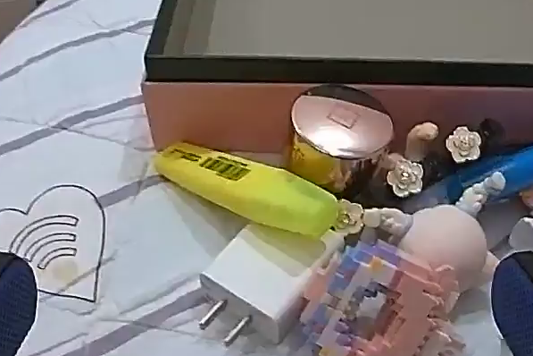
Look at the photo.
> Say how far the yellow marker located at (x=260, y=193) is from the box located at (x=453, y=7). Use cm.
That's roughly 24 centimetres.
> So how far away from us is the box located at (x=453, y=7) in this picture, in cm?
39 centimetres from the camera.
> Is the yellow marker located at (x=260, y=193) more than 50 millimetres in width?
No.
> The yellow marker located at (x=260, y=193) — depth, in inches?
9 inches or so.
